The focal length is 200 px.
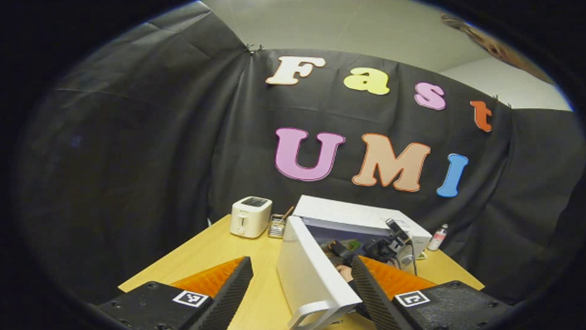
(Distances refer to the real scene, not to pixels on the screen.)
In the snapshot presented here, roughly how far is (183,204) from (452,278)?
1272 mm

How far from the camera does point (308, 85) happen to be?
0.844 m

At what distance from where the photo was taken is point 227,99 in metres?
0.898

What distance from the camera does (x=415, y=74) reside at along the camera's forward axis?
29.15 inches

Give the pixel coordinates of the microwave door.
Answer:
(313, 271)

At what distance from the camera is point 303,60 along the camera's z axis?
832 millimetres

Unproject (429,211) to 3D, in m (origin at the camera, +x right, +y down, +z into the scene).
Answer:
(0.698, 0.247, 0.783)

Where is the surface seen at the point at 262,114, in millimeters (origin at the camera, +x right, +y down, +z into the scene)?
(-148, -279, 910)

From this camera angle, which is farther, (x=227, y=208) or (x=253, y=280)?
(x=227, y=208)

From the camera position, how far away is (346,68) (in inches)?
31.18

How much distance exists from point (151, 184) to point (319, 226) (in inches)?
26.27

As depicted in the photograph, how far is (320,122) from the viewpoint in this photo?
85.8 centimetres

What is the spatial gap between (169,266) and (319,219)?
0.514 m

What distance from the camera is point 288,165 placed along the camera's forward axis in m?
0.902

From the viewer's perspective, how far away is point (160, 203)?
2.192ft

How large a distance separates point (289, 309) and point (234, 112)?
93.2 cm

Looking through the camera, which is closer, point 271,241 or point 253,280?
point 253,280

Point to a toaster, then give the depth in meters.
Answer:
(250,216), 0.703 meters
